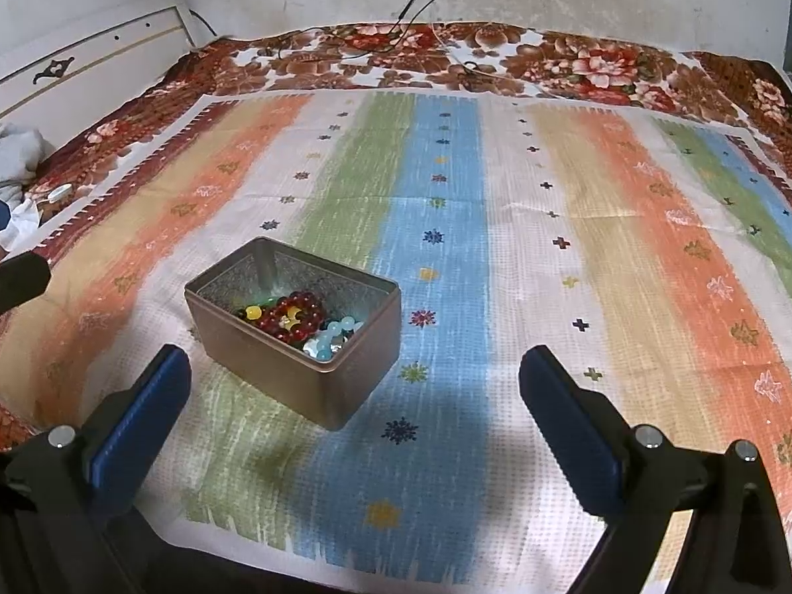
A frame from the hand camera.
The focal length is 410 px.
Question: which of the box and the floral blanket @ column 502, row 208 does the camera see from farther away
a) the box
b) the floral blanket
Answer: b) the floral blanket

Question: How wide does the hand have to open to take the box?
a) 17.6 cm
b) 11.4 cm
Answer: b) 11.4 cm

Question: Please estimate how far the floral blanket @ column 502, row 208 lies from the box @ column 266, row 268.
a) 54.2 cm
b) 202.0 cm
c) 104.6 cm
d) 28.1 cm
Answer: d) 28.1 cm

